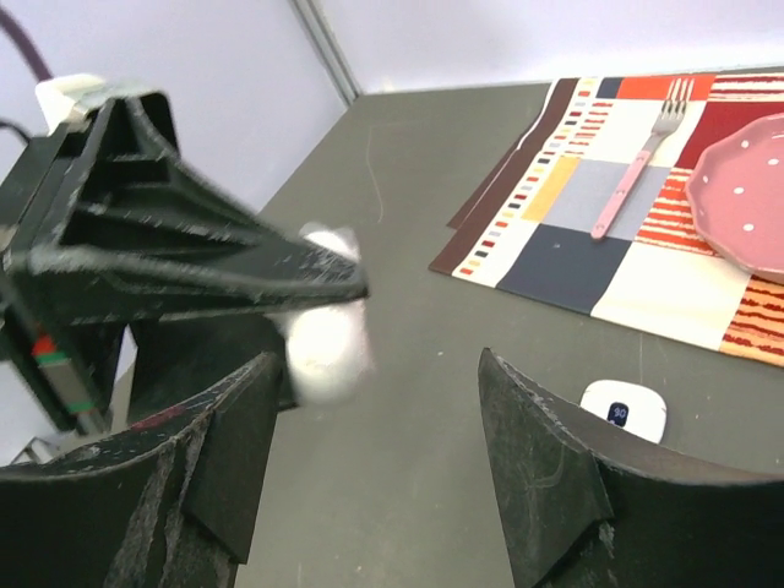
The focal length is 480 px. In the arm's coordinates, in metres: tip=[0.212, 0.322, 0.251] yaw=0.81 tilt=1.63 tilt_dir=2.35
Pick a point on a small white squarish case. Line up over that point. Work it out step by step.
Small white squarish case: at (632, 407)
Spot straight below the gripper: (379, 363)
Gap right in the picture ~ 0.090 m
Gap up in the picture ~ 0.078 m, after correcting for the viewing angle (in raw pixels, the point is below the landing spot)
Picture right, in the arm's axes = (cos(yaw), sin(yaw)) = (cos(0.81), sin(0.81)) = (0.689, 0.724)
Picture up, in the arm's axes = (-sin(yaw), cos(yaw)) = (-0.724, 0.689)
Move = gap right * picture right + gap up * picture up = 0.090 * (0.689, 0.724) + 0.078 * (-0.724, 0.689) = (0.006, 0.119) m
Target = tip + move = (0.212, 0.322) + (0.006, 0.119) = (0.218, 0.441) m
Length of the move = sqrt(0.006**2 + 0.119**2) = 0.119 m
Lined up to begin with (within 0.02 m)? 0.119 >= 0.02, so no
